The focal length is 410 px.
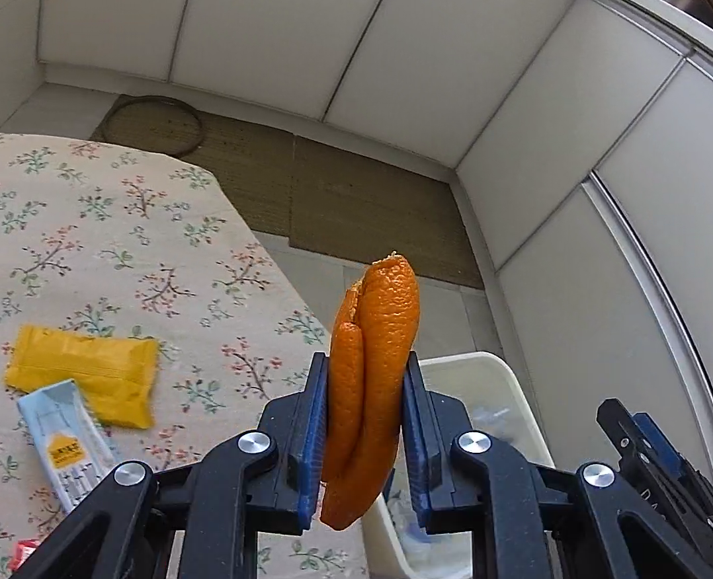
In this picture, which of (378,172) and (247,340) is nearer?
(247,340)

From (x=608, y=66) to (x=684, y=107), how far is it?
0.22 metres

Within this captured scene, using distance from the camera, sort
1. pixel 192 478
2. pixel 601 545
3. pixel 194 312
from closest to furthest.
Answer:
pixel 601 545
pixel 192 478
pixel 194 312

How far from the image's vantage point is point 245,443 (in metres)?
0.08

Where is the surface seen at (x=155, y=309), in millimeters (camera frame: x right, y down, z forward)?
(-179, 20, 333)

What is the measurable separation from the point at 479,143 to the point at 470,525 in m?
1.10

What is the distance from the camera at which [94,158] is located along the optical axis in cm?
37.9

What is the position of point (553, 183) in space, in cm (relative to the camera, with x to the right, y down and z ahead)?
(40.4, -21.4, 75.1)

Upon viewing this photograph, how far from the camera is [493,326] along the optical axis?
92.4cm

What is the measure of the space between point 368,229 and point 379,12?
50.3cm

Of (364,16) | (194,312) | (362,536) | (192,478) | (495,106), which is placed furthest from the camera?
(495,106)

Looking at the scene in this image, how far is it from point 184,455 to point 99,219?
24.3 centimetres

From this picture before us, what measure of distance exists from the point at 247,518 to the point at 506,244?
0.89 meters

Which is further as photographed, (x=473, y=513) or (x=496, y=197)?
(x=496, y=197)

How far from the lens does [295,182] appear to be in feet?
3.05

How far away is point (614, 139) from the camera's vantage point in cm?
60.6

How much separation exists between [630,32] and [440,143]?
0.60 m

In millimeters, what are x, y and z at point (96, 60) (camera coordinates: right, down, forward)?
(-648, -550, 736)

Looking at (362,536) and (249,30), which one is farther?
(249,30)

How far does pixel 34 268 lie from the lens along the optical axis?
289 mm

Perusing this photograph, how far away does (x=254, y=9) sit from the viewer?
712 mm

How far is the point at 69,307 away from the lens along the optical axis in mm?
293

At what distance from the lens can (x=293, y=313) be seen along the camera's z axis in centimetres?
40.5
